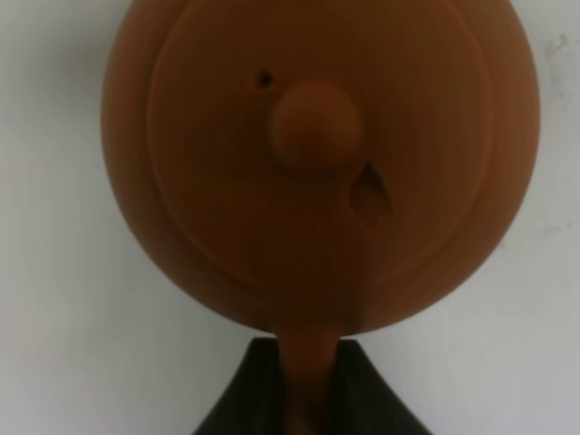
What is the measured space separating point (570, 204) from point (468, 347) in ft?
0.189

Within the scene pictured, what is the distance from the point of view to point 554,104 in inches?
7.02

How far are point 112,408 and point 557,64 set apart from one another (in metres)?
0.185

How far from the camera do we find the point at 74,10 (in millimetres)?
182

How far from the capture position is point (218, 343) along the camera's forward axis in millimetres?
196

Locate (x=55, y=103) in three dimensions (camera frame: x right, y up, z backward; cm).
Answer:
(-7.6, 3.7, -18.7)

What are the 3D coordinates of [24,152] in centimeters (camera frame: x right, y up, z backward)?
(-8.7, 2.2, -18.9)

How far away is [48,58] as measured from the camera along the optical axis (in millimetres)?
185

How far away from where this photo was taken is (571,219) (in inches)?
7.31

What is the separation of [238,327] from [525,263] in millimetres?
99

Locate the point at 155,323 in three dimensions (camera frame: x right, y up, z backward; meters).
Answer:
(-0.046, -0.036, -0.196)

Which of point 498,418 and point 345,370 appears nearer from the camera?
point 345,370

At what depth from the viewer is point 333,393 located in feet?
0.351

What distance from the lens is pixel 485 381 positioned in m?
0.194

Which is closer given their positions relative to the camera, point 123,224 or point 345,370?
point 345,370

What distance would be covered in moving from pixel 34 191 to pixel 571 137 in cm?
17.4

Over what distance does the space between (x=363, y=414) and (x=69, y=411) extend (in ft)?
0.480

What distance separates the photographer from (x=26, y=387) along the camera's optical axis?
200 mm

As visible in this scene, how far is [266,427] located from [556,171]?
0.136 meters

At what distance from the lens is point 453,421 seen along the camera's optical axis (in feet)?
0.646
